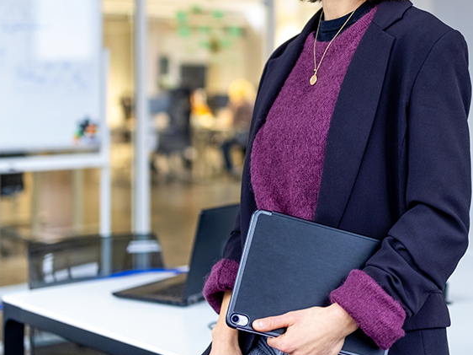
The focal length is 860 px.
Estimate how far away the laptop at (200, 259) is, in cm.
228.7
